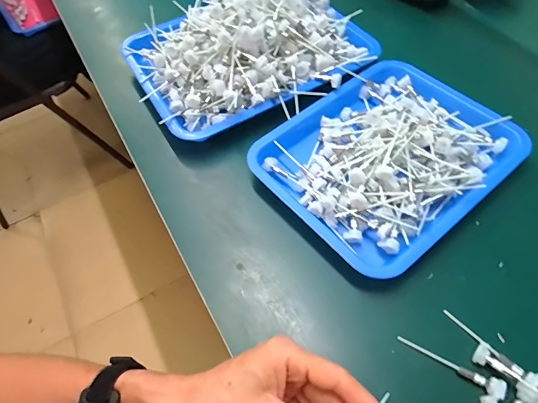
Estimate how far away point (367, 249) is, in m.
0.425
